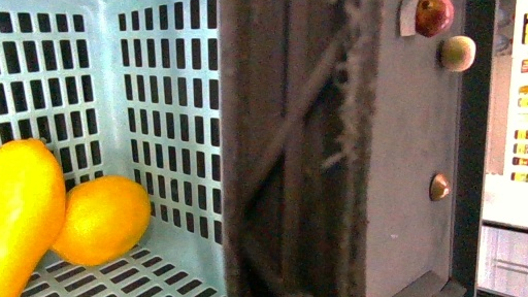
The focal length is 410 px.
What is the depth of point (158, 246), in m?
0.360
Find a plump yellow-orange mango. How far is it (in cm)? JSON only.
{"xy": [0, 228], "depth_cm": 26.5}
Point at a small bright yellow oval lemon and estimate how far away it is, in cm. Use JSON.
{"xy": [103, 220], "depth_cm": 31.4}
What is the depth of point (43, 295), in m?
0.305
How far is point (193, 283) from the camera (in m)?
0.326
